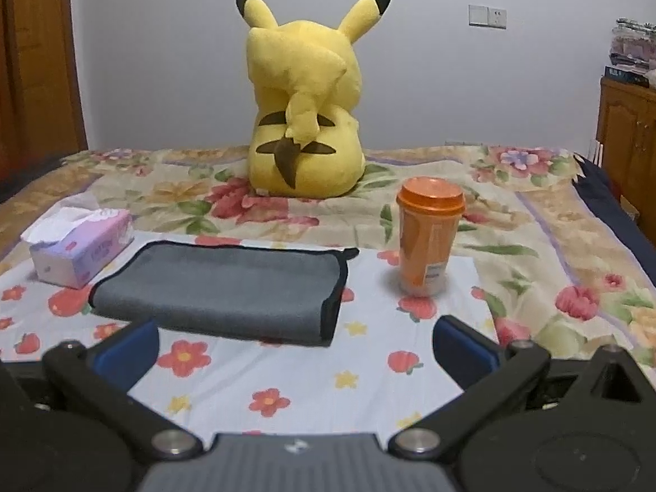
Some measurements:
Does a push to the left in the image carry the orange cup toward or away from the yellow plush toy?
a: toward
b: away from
a
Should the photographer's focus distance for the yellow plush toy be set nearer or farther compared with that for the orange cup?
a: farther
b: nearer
a
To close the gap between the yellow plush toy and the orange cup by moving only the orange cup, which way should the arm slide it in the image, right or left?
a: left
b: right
a
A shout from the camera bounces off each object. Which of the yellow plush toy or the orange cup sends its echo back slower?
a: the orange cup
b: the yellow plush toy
b
